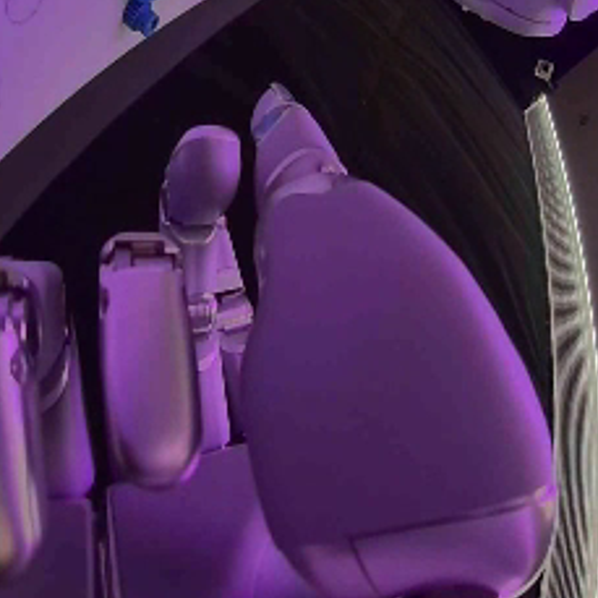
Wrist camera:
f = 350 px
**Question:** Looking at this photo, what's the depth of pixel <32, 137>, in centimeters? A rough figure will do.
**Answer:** Its depth is about 20cm.

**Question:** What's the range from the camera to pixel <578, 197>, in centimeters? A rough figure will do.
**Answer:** Maybe 167cm.

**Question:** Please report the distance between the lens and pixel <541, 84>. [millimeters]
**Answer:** 2118mm.

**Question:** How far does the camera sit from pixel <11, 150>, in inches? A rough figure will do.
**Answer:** Around 7in.

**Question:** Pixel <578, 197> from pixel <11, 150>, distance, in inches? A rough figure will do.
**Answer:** I'd say 95in.

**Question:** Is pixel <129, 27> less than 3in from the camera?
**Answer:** no

